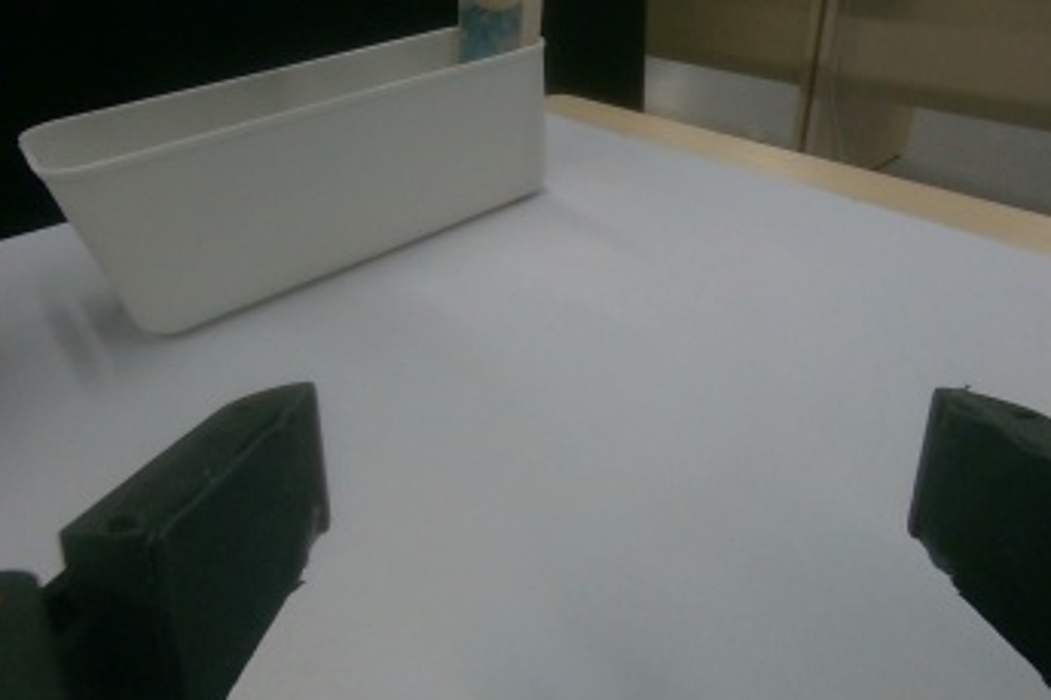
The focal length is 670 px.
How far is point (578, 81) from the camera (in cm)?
139.3
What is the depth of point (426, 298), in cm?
36.3
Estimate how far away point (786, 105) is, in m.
2.430
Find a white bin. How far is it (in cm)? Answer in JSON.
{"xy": [249, 181], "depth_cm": 33.0}
